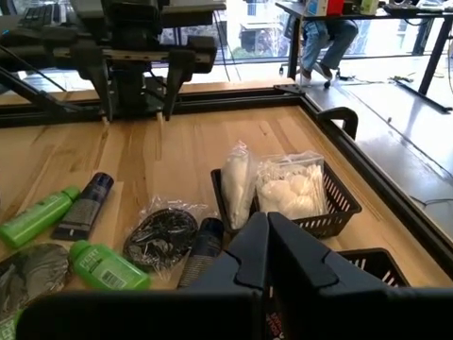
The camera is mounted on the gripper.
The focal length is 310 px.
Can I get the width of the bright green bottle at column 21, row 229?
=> Best guess: 0.03 m.
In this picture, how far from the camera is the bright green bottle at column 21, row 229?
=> That's 0.35 m.
